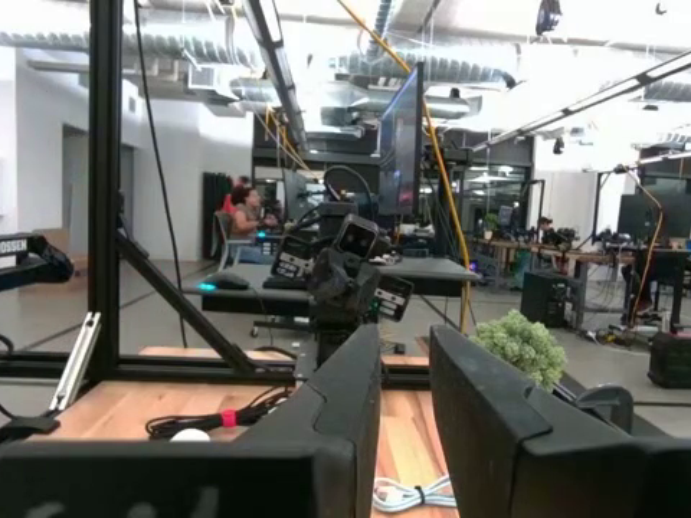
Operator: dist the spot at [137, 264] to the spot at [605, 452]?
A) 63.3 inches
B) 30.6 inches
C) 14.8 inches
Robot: B) 30.6 inches
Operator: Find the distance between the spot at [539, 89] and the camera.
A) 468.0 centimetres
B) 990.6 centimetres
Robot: A) 468.0 centimetres
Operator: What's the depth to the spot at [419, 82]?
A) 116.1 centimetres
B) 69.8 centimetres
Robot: A) 116.1 centimetres
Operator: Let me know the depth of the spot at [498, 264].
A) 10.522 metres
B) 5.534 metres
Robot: B) 5.534 metres
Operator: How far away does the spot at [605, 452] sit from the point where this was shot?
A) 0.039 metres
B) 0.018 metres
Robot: A) 0.039 metres
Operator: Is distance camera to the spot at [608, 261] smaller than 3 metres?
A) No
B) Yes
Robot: A) No
